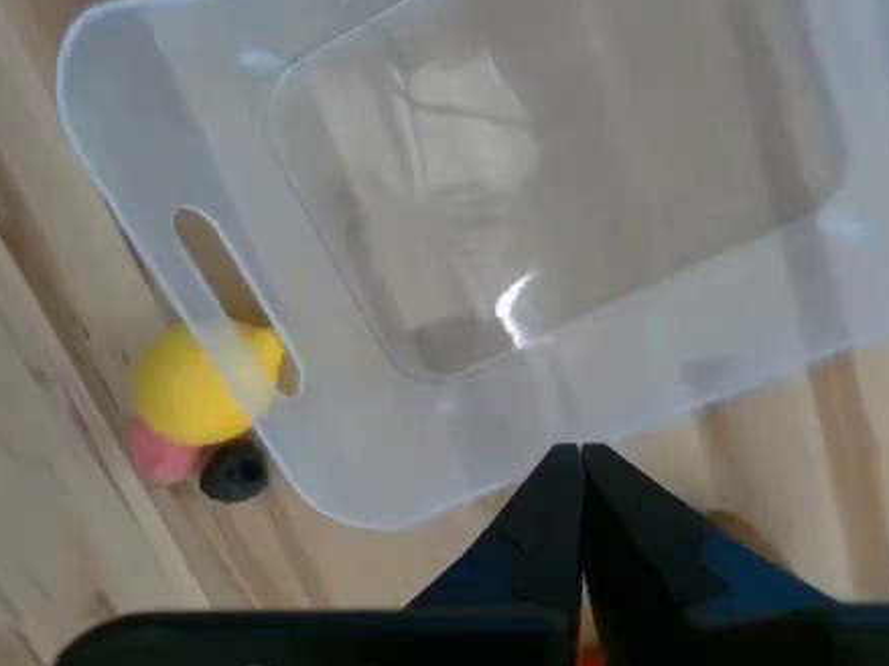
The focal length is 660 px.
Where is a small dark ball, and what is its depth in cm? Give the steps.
Position in the image: (234, 474)
Edges: (224, 445), (242, 500)
Size in the image = sqrt((242 - 224)**2 + (500 - 445)**2) = 58 px
Real size ~ 2.3 cm
Depth = focal length * real size / size in the image = 660 * 2.3 / 58 = 26.2 cm
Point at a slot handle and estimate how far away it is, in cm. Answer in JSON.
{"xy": [220, 267], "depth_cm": 24.1}
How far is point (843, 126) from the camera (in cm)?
21.5
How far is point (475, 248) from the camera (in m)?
0.234
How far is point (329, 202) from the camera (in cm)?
23.1
